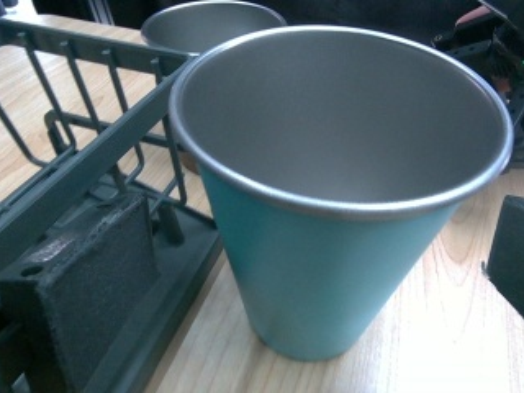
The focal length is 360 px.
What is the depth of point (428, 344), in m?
0.160
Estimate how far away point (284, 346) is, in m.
0.144
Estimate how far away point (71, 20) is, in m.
0.405
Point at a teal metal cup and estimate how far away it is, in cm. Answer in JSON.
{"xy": [326, 203], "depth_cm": 6.6}
